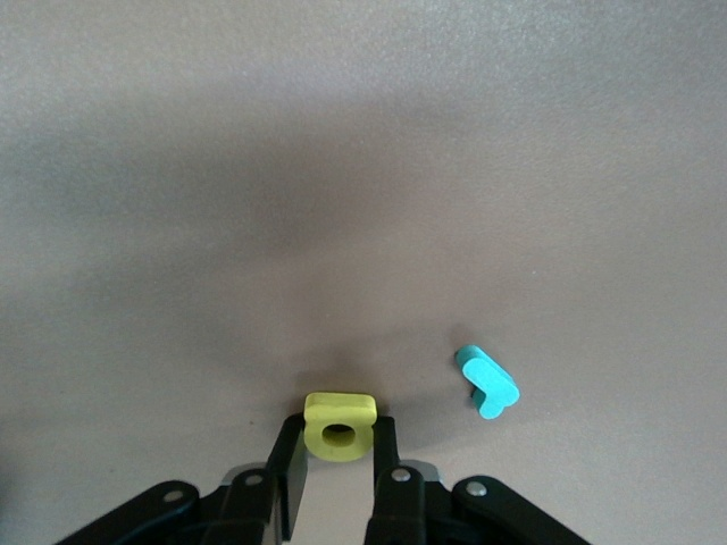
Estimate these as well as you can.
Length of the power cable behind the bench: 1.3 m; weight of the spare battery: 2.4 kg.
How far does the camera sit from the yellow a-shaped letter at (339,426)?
155 mm
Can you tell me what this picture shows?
A black two-fingered gripper is at a yellow piece with a hole in it, with a small teal piece nearby on a plain greyish surface.
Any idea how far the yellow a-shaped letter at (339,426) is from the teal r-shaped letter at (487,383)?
54 mm
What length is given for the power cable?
1.3 m
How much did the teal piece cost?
The photo can't show that.
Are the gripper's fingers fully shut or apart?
They are apart, with a gap between them.
